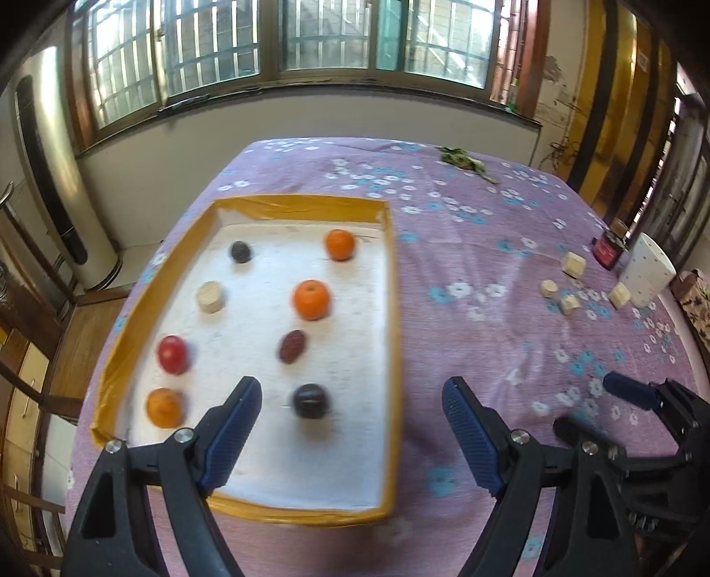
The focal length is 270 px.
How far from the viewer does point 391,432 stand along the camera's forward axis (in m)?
0.150

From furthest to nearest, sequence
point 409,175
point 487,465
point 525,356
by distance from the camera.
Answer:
point 409,175, point 525,356, point 487,465

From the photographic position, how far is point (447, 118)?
1017 mm

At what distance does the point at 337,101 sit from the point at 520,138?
967 mm

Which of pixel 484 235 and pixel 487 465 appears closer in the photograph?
pixel 487 465

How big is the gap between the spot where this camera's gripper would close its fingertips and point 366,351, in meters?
0.095

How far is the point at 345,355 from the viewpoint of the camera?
0.222 m

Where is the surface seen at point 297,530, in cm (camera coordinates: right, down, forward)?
(-3.5, 14.9, 13.3)

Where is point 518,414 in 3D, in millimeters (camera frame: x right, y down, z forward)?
(141, 92, 184)

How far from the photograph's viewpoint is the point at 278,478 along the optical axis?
15.6cm

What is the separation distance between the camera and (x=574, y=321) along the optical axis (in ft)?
0.828

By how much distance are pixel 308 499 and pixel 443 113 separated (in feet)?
4.667

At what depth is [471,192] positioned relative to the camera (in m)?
0.436

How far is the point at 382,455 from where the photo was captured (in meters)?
0.170

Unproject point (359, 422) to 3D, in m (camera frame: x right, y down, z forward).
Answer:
(0.007, 0.085, 0.186)

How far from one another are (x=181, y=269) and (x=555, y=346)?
1.375 ft

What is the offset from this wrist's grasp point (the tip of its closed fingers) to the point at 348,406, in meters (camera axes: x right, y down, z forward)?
(-0.001, 0.040, 0.063)

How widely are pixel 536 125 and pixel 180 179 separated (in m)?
1.963

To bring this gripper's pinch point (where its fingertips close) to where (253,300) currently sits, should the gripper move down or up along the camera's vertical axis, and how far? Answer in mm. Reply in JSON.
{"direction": "up", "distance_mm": 40}

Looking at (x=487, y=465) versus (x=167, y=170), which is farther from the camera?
(x=167, y=170)

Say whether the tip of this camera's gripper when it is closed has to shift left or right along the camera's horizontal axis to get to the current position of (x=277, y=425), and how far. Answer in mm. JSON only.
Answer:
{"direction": "left", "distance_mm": 54}

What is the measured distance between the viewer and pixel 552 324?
24.7cm

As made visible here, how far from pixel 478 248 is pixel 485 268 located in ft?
0.132

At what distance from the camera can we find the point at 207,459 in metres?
0.064

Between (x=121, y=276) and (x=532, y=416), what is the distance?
2048 millimetres

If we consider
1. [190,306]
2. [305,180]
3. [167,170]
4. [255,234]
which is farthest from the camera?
[167,170]

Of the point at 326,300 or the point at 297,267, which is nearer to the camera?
the point at 326,300
